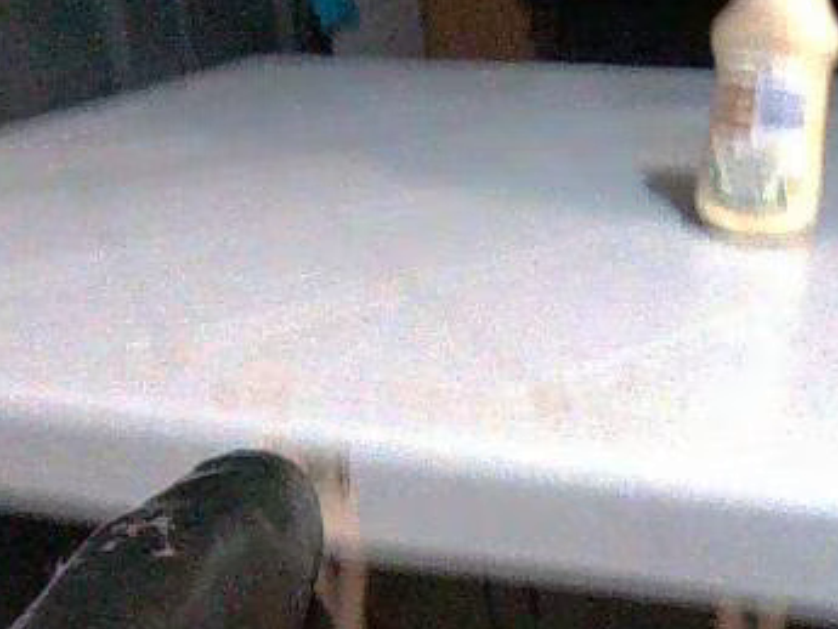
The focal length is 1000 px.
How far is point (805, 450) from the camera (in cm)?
29.6
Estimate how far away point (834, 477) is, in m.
0.287
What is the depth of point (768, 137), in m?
0.444
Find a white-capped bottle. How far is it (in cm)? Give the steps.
Pixel: (778, 40)
Opposite edges: (718, 68), (832, 79)
Span in the image = sqrt((832 - 718)^2 + (79 - 68)^2) = 115 px
Real span ≈ 5.0 cm
Distance = focal length * real span / span in the image = 1000 * 5.0 / 115 = 43.5 cm
